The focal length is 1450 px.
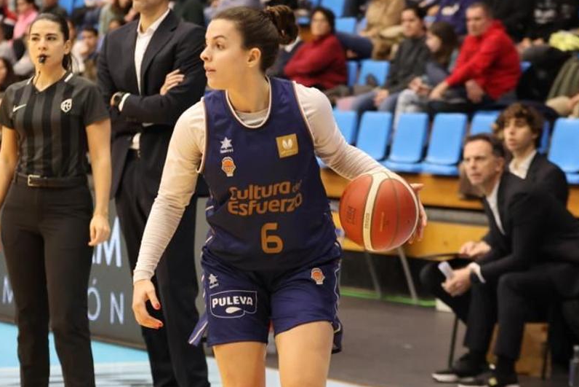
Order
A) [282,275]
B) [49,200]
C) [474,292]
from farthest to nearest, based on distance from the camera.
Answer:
[474,292] > [49,200] > [282,275]

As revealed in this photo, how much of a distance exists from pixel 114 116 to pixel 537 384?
9.41 ft

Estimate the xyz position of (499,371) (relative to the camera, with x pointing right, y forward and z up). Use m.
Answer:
(1.11, 7.75, -0.94)

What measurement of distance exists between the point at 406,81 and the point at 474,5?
1.13 m

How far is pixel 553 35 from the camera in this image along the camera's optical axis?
460 inches

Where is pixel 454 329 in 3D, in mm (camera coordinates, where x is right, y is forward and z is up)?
(927, 8171, -758)

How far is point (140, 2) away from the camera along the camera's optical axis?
6.43 metres

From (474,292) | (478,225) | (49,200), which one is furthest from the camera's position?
(478,225)

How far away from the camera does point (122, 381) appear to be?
7957mm

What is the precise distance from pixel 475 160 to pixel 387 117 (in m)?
3.94

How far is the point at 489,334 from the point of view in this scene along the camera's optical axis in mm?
7938

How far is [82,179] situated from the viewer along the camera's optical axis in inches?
245

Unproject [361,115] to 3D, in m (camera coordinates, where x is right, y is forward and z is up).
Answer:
(0.61, 12.26, 0.66)

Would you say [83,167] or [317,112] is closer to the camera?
[317,112]

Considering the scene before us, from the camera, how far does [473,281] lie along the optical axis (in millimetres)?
7993

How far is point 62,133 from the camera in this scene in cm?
617

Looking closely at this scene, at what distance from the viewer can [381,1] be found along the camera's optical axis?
43.3 ft

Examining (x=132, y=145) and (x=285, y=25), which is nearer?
(x=285, y=25)

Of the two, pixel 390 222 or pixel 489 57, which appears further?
pixel 489 57

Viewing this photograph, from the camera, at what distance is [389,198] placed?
4681 mm

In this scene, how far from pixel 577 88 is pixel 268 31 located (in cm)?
694

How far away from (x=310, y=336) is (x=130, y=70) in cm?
257

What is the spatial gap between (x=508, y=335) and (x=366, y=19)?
633 cm
